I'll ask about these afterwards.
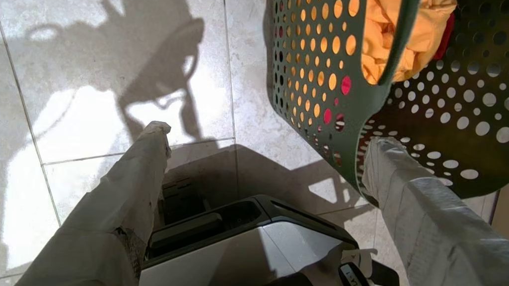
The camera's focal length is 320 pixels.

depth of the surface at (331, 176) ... 76 cm
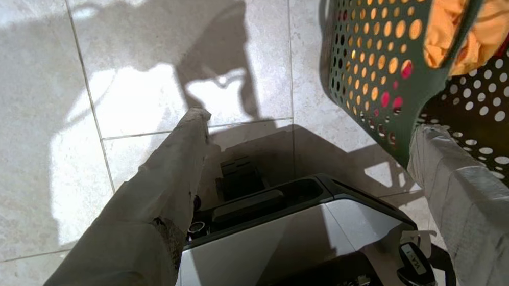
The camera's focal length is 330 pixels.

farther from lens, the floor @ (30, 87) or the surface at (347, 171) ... the surface at (347, 171)
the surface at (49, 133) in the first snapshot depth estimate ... 54 cm
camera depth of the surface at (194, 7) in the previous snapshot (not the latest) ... 59 cm
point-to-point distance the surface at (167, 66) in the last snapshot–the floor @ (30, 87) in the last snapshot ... 22 cm
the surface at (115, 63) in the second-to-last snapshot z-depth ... 56 cm
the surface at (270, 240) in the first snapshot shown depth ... 41 cm
